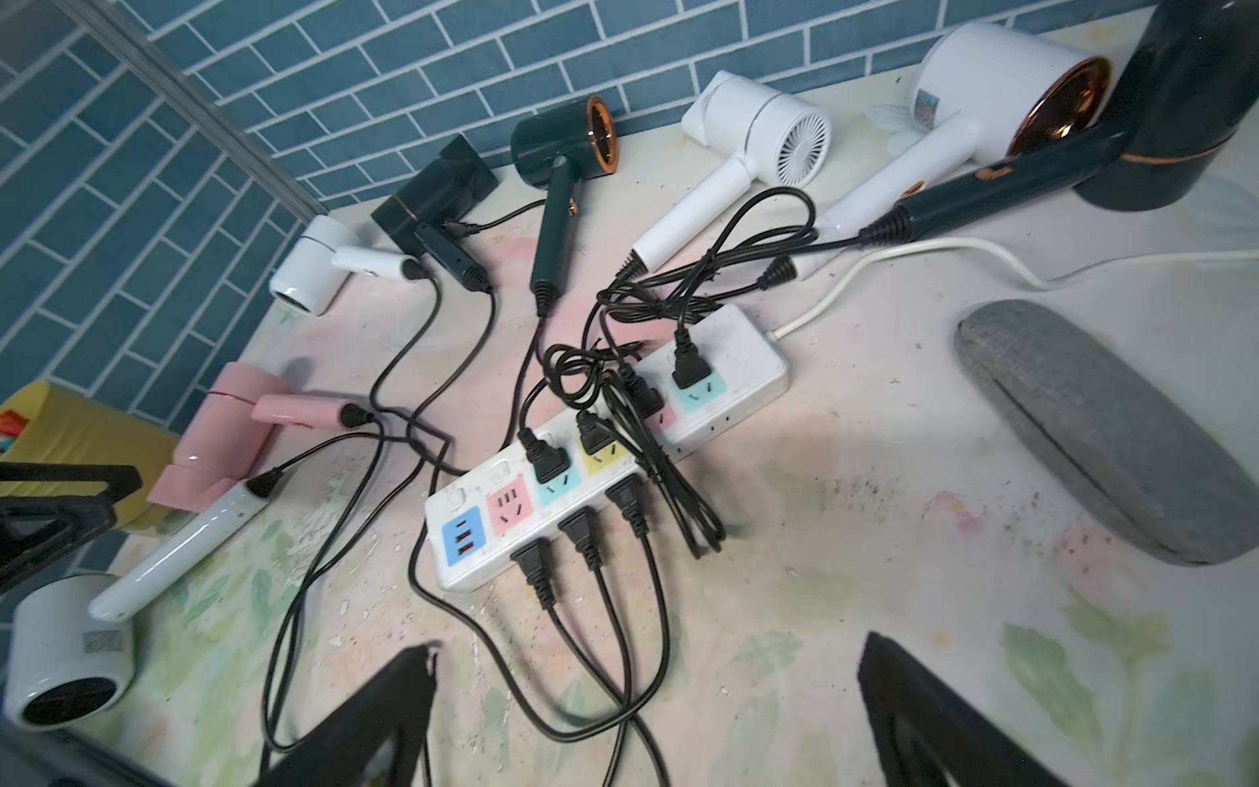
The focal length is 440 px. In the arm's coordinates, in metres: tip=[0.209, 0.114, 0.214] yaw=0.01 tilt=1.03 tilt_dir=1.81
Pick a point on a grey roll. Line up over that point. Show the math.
Grey roll: at (1103, 421)
Spot straight below the gripper: (754, 674)
Error right in the image ≈ 0.195 m
Error up in the image ≈ 0.108 m
Image right, in the arm's axes = (cos(yaw), sin(yaw)) = (cos(0.01), sin(0.01)) = (1.000, 0.010)
Image up, in the arm's axes = (-sin(yaw), cos(yaw)) = (-0.010, 1.000)
Move = error right · image right + error up · image up = 0.195 · (1.000, 0.010) + 0.108 · (-0.010, 1.000) = (0.194, 0.110) m
New position = tip + move = (0.209, 0.114) + (0.194, 0.110) = (0.403, 0.224) m
Length of the move = √(0.194² + 0.110²) = 0.223 m
Lined up to begin with (within 0.02 m)? 0.223 ≥ 0.02, so no
